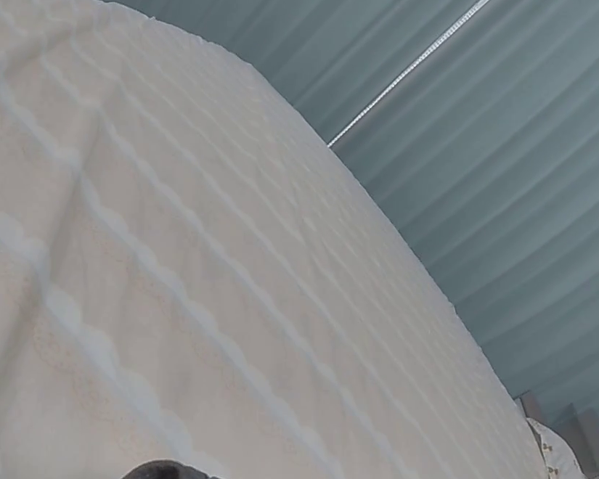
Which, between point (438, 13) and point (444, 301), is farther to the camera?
point (438, 13)

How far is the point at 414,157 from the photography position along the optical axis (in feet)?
4.56

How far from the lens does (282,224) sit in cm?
44.0

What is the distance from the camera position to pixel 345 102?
1.40m

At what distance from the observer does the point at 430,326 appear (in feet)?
2.40

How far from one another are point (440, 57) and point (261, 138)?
3.237 ft

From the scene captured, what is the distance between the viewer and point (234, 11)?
1.40 m

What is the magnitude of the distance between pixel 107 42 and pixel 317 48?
43.13 inches

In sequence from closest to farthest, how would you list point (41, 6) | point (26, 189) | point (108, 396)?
1. point (108, 396)
2. point (26, 189)
3. point (41, 6)

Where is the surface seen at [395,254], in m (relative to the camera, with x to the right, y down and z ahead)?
(0.219, 0.031, 0.879)

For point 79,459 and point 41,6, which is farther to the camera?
point 41,6

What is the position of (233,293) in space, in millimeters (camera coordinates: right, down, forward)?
(-48, 40, 276)

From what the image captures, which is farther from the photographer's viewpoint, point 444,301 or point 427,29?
point 427,29

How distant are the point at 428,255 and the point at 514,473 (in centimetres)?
87.6

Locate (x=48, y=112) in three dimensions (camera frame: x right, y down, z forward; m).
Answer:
(-0.182, -0.103, 0.239)

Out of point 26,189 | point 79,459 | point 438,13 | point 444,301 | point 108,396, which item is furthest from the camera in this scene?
point 438,13

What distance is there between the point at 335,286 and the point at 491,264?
117.5cm

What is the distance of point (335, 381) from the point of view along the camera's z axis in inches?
12.42

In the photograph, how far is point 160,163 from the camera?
31.7cm

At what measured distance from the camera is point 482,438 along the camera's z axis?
2.001 ft

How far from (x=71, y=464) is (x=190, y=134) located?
0.36m

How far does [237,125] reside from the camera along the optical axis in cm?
57.2

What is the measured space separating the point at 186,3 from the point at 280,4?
1.352ft
